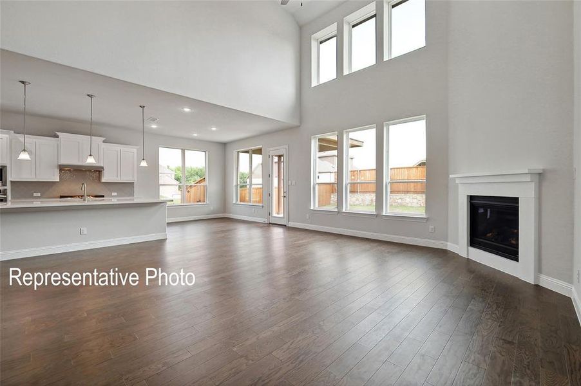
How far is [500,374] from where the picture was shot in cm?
161

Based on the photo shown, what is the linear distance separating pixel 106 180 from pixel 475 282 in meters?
8.37

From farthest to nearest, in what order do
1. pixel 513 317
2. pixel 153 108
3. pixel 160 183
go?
pixel 160 183 > pixel 153 108 > pixel 513 317

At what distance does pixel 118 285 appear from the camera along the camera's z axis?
10.2 feet

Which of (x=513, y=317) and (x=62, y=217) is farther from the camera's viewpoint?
(x=62, y=217)

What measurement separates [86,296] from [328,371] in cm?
267

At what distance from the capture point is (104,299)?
2707mm

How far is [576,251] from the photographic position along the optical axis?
2.59 m

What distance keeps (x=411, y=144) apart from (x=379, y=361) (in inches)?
180

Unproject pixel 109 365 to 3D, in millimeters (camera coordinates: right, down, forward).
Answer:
(-1161, 1103, 1680)

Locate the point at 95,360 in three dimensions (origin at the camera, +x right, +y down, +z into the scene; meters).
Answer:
(-1.28, 1.10, 1.72)

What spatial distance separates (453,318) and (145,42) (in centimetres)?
573

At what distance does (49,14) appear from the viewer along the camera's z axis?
3.53m

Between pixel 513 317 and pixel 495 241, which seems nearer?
pixel 513 317

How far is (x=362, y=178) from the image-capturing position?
242 inches

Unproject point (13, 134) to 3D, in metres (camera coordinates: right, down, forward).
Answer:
(-6.09, -1.28, 5.78)

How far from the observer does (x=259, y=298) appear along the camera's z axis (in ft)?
8.89

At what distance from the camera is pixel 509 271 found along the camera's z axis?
3.46 metres

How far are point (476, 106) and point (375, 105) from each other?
82.2 inches

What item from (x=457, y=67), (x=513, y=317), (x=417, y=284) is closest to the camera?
(x=513, y=317)

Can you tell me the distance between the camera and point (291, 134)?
25.2 feet

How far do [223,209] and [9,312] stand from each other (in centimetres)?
796
